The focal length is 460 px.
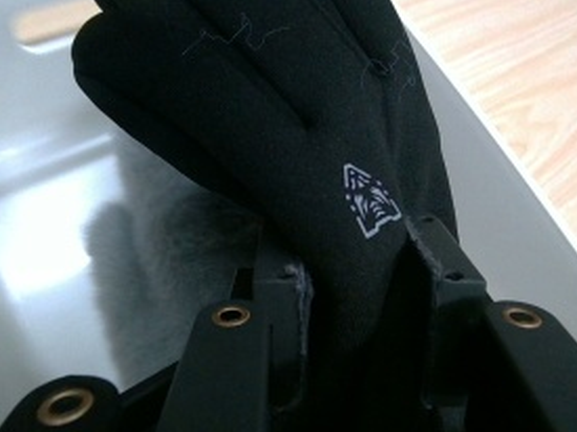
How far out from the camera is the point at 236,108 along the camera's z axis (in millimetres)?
87

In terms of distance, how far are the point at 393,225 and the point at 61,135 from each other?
0.198m

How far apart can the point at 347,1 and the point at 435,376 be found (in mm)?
84

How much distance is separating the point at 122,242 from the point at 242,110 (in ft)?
0.509

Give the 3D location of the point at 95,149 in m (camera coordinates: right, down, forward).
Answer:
(-0.097, -0.033, 0.232)

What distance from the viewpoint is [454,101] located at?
0.622ft

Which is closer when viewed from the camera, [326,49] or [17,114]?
[326,49]

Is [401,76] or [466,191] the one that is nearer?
[401,76]

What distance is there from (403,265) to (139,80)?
63 mm

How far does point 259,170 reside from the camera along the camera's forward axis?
0.284 feet

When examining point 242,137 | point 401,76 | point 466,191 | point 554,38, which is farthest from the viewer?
point 554,38

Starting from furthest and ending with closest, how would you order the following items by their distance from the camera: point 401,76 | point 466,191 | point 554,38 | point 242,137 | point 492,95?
point 554,38, point 492,95, point 466,191, point 401,76, point 242,137

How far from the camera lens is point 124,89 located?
91mm

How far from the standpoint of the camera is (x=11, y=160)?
0.219 meters

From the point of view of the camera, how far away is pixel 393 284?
8.8cm

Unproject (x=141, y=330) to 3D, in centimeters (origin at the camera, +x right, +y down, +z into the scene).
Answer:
(-6.7, 5.2, 21.0)

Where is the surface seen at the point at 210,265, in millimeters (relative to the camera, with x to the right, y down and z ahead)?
(-38, 25, 227)

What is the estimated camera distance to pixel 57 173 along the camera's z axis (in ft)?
0.734

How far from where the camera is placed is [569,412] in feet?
0.167

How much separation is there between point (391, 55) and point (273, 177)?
0.159 ft

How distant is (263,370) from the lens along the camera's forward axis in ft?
0.199

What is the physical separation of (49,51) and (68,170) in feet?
0.181

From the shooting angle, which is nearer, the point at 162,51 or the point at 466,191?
the point at 162,51
